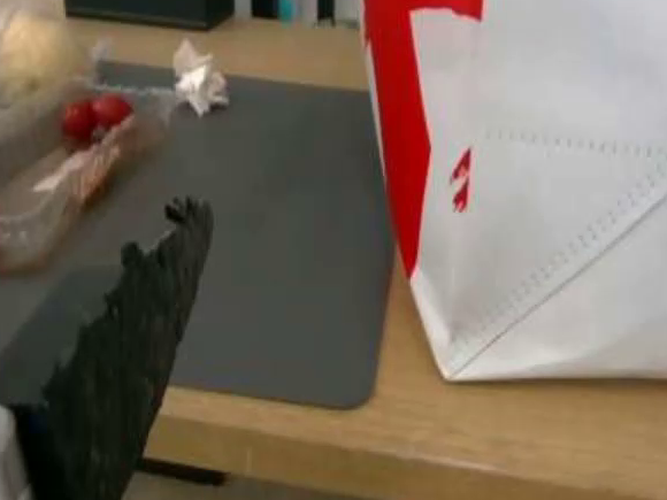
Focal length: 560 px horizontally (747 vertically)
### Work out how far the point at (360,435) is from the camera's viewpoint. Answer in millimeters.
264 millimeters

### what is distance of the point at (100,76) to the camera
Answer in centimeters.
61.6 centimeters

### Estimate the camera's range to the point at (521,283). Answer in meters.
0.260 meters

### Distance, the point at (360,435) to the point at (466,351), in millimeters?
61 millimeters

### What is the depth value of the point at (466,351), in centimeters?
27.6 centimeters

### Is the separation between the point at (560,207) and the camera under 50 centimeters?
yes

